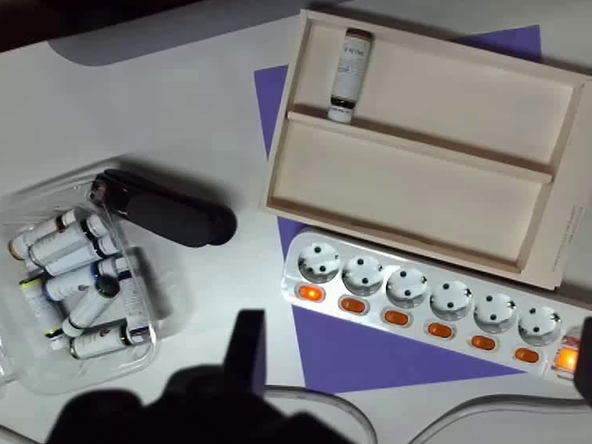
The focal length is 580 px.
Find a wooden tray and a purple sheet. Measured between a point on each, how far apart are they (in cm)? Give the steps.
Wooden tray: at (452, 179), depth ≈ 54.4 cm
Purple sheet: at (357, 357), depth ≈ 59.7 cm
Offset across the image ≈ 19.5 cm
Depth offset = 59.7 - 54.4 = 5.3 cm
Distance = sqrt(offset across the image^2 + depth offset^2) = sqrt(19.5^2 + 5.3^2) = 20.2 cm
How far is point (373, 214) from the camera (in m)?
0.556
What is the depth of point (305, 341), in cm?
59.7
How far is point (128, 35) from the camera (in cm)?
54.2
